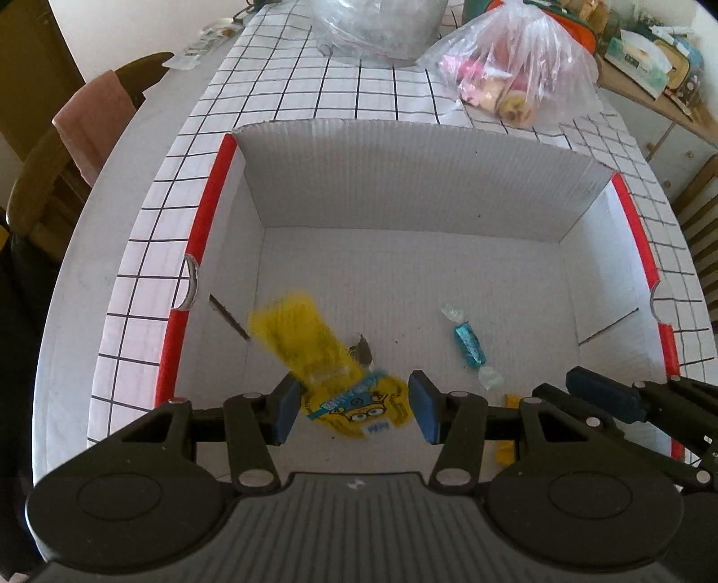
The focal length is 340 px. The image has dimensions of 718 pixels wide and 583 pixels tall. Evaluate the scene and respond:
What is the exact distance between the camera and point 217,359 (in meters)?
0.18

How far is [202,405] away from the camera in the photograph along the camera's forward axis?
15.6 centimetres

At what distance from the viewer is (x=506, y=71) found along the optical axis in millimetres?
296

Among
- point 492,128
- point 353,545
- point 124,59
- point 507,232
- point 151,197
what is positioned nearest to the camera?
point 353,545

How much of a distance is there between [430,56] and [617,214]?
0.32 metres

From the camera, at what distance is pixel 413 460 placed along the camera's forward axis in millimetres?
209

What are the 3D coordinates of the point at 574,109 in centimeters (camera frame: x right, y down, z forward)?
(27.2, -23.6, 30.1)

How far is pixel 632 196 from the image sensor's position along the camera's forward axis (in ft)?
1.03

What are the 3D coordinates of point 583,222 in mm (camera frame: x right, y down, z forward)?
(192, -65, 231)

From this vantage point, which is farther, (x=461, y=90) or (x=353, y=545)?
(x=461, y=90)

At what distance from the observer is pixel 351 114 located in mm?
345

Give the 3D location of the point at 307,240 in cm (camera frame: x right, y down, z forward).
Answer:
(-3.9, -4.8, 27.2)

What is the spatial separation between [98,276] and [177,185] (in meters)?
0.12

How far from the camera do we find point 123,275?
259mm

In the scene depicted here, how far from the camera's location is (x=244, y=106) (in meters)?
0.35

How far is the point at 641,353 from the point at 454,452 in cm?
18.8

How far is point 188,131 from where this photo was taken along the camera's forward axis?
336mm

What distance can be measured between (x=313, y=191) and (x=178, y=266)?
0.14 meters

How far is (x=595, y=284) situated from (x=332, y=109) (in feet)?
1.08

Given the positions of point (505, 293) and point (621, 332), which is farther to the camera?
point (505, 293)

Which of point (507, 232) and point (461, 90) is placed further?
point (461, 90)

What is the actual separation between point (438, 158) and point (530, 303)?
0.465 feet

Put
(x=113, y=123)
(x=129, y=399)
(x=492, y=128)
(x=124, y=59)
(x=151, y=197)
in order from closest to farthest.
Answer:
1. (x=129, y=399)
2. (x=151, y=197)
3. (x=492, y=128)
4. (x=113, y=123)
5. (x=124, y=59)
